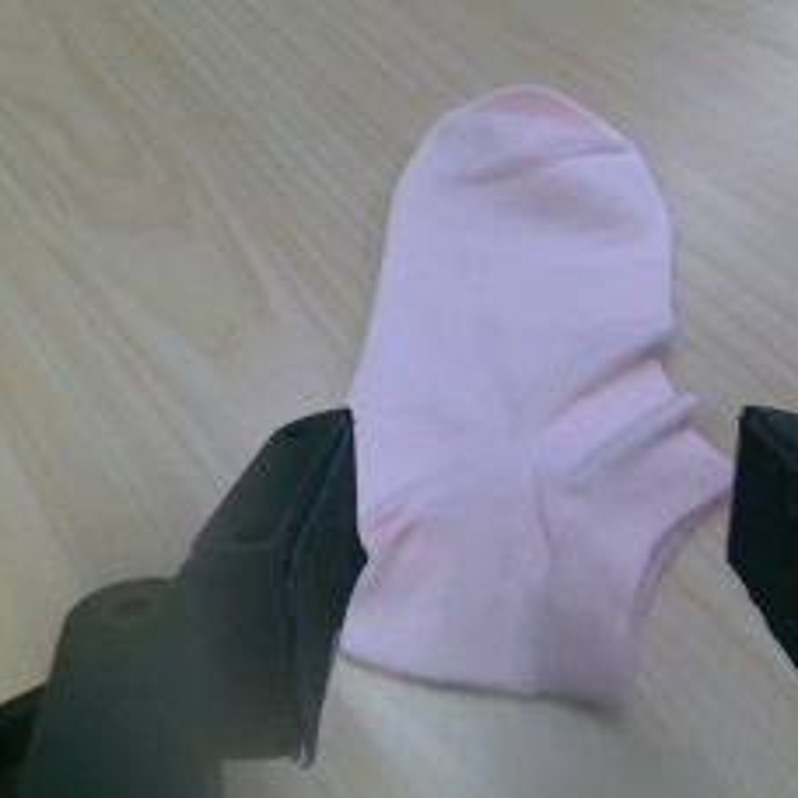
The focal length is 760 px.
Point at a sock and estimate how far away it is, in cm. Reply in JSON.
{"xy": [537, 470], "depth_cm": 17.6}
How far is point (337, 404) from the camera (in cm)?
18.6
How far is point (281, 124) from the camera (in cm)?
25.5
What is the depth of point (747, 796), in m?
0.136
